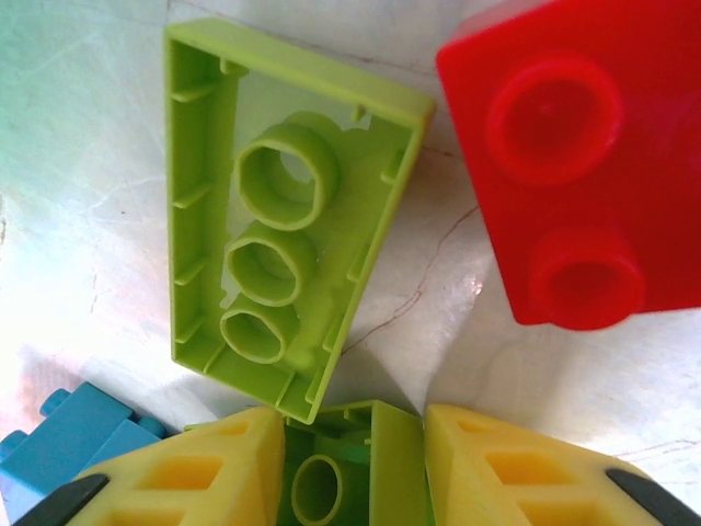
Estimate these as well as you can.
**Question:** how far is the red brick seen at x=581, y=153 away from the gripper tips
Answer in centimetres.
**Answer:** around 7.4 centimetres

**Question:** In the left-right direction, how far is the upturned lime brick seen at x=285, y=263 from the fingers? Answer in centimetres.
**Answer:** left: 1.1 centimetres

